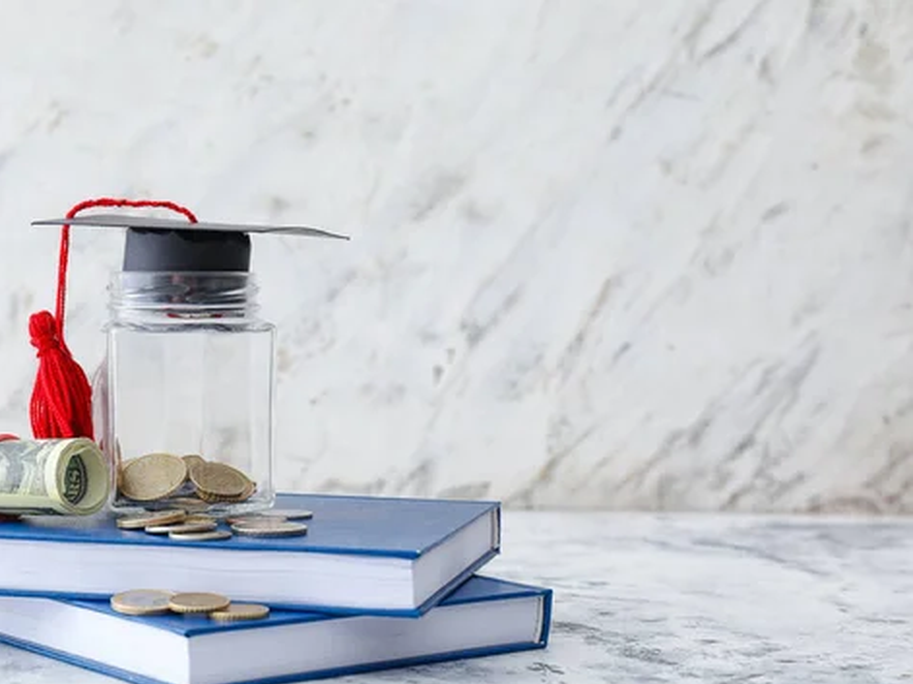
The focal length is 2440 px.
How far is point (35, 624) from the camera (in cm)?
77.0
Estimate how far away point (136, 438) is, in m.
0.844
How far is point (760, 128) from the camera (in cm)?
112.3
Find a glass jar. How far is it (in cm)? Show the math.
Location: (187, 382)
Opposite edges: (175, 272), (200, 510)
Size in the image = sqrt((200 - 175)^2 + (510 - 272)^2) = 239 px
Real size ≈ 8.3 cm
Depth = focal length * real size / size in the image = 2440 * 8.3 / 239 = 84.7 cm
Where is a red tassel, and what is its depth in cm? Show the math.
Location: (57, 359)
Opposite edges: (43, 436), (109, 200)
Size in the image = sqrt((109 - 43)^2 + (436 - 200)^2) = 245 px
Real size ≈ 8.5 cm
Depth = focal length * real size / size in the image = 2440 * 8.5 / 245 = 84.7 cm
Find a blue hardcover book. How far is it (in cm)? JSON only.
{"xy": [132, 559], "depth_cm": 75.4}
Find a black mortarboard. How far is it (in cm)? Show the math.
Location: (185, 243)
Opposite edges: (33, 223), (344, 239)
Size in the image = sqrt((344 - 33)^2 + (239 - 223)^2) = 311 px
Real size ≈ 10.4 cm
Depth = focal length * real size / size in the image = 2440 * 10.4 / 311 = 81.6 cm
